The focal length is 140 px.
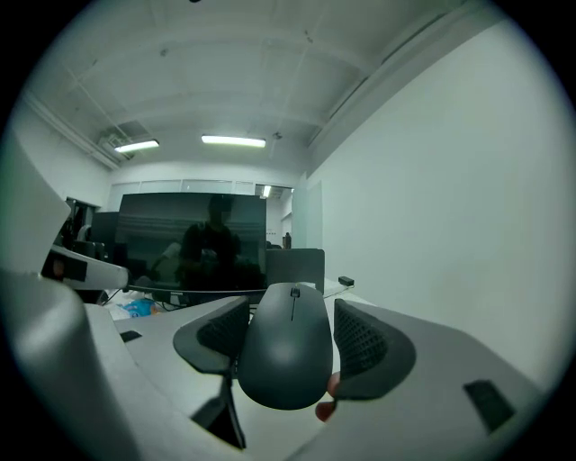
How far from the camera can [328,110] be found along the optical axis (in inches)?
97.02

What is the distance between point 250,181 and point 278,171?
815 mm

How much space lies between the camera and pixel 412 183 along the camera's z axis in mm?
973

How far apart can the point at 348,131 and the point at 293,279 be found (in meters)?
2.704

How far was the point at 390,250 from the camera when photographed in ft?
3.938

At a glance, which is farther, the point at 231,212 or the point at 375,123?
the point at 375,123

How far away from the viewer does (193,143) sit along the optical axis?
2844 mm

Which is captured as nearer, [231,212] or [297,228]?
[231,212]

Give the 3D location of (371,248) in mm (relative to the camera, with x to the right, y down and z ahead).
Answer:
(948, 205, 1444)

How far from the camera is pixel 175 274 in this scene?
0.374 m

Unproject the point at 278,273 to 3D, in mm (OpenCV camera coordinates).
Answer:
(-49, 182, 574)

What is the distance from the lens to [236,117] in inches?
101.89

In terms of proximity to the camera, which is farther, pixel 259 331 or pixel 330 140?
pixel 330 140

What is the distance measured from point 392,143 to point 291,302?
1.843 metres

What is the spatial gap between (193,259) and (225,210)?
0.691ft

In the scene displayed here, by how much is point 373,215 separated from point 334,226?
0.799 m

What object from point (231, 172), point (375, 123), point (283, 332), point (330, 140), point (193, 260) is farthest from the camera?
point (231, 172)

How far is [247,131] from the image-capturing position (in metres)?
2.905

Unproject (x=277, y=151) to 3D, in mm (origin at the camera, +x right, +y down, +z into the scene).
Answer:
(-347, -2263, 3535)

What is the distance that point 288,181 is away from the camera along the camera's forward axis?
3622mm

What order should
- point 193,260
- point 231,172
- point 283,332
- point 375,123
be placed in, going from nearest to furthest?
point 283,332, point 193,260, point 375,123, point 231,172

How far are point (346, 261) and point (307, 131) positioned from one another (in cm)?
348.0

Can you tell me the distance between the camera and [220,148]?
10.075 ft
